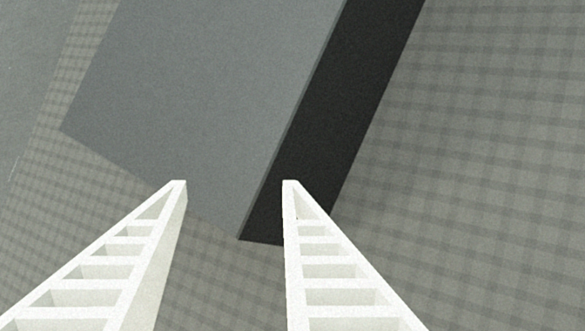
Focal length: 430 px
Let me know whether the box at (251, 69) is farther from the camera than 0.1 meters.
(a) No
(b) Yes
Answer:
b
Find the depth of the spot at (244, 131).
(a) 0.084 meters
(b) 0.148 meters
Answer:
b
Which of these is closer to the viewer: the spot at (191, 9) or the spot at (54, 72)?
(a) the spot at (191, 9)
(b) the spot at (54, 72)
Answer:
a
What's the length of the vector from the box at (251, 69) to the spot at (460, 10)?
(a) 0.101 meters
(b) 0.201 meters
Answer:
a
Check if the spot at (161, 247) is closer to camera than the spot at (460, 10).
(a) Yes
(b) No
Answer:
a
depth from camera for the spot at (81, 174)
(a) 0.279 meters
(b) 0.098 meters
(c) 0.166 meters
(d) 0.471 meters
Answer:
a
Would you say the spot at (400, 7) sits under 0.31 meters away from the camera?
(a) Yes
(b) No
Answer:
a
